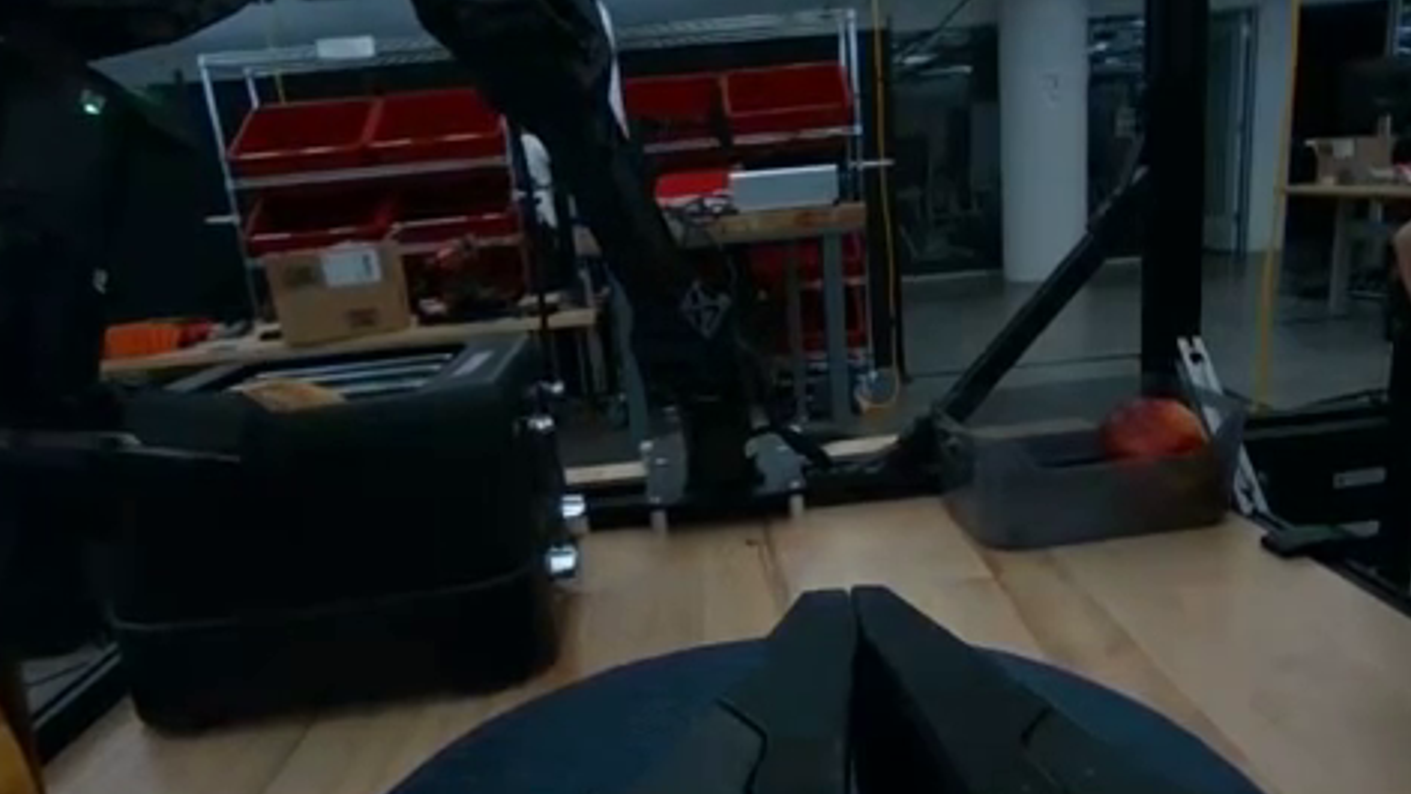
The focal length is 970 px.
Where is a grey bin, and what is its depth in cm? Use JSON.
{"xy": [1041, 492], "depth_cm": 67.0}
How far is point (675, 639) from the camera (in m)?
0.587
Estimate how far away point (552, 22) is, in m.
0.533
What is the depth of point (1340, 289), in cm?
492.5
